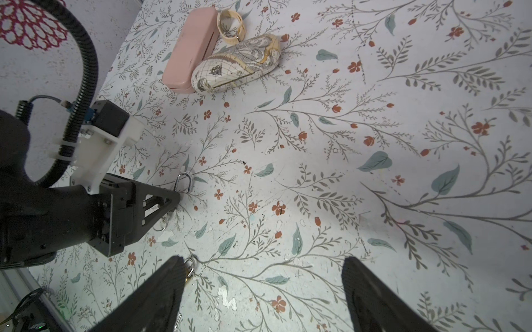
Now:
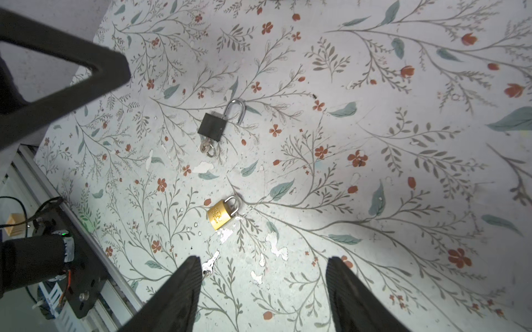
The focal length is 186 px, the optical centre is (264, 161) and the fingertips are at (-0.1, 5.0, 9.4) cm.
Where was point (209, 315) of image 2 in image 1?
out of view
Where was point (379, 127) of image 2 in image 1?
[290, 180]
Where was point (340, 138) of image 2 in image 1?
[265, 193]
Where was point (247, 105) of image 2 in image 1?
[197, 176]
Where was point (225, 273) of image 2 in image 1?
out of view
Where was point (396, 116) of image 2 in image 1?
[300, 170]
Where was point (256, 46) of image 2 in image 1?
[200, 129]
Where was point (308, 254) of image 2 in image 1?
[251, 300]
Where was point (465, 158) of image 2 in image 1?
[349, 195]
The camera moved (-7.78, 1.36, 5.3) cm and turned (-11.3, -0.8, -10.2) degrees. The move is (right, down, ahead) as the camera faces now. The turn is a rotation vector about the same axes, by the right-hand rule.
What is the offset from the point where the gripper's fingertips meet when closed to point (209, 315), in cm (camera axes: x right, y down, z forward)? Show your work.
Match in image 1: out of view, so can't triangulate
Depth by eye ≈ 21.1 cm
Right of the camera ≈ -6.2 cm
Down from the camera ≈ 16.4 cm
Offset = (right, down, depth) − fingertips = (-6.2, 16.4, 21.1) − (-0.1, 5.0, 9.4) = (-6.1, 11.4, 11.7) cm
Between the fingers? no
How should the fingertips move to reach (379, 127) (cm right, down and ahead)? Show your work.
Match in image 1: (290, 180)
Lens distortion: small
Corrected for the turn = (290, 180) rotated by (11.3, 0.8, 10.2) degrees = (292, 148)
Disparity in x = 292 − 379 = -87 px
Pixels from centre = 292 − 264 = 28 px
Depth = (focal length × move right − pixels from centre × move ahead) / disparity = (186 × (-7.78) − 28 × 5.3) / (-87) = (-1447.08 − 148.4) / (-87) = -1595.48 / (-87) = 18.3 cm
Right of the camera ≈ 11.3 cm
Down from the camera ≈ -3.2 cm
Offset = (right, down, depth) − fingertips = (11.3, -3.2, 18.3) − (-0.1, 5.0, 9.4) = (11.4, -8.2, 8.9) cm
Between the fingers? no
